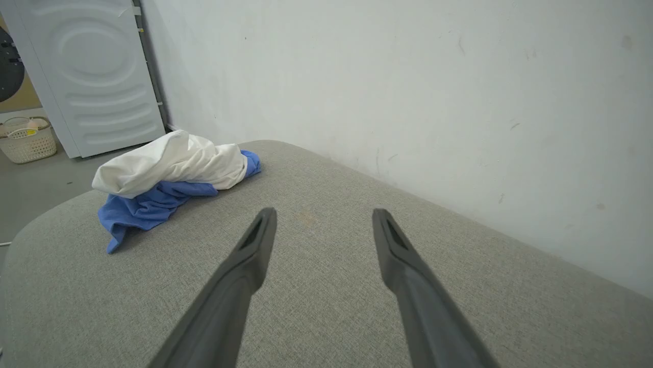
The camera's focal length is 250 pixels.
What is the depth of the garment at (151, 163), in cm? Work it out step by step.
Physical span ≈ 18.5 cm
Opposite edges: (98, 169), (245, 155)
Span in the image = sqrt((245 - 98)^2 + (169 - 155)^2) = 148 px
Depth = focal length * physical span / span in the image = 250 * 18.5 / 148 = 31.2 cm
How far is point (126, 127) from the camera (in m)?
1.373
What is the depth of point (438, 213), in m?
0.371
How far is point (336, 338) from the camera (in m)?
0.201
